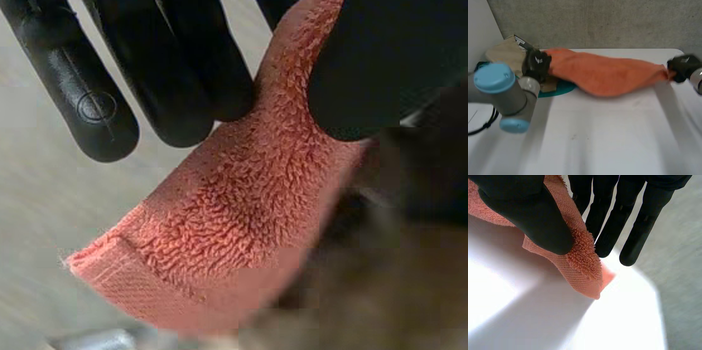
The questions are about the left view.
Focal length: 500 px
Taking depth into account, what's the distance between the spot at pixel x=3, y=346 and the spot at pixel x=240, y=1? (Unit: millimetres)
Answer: 503
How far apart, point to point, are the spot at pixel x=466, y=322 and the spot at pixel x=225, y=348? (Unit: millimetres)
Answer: 99
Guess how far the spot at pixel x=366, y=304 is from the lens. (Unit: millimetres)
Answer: 229
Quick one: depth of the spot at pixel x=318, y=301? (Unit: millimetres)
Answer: 233
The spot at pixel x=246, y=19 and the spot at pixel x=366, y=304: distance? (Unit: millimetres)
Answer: 451
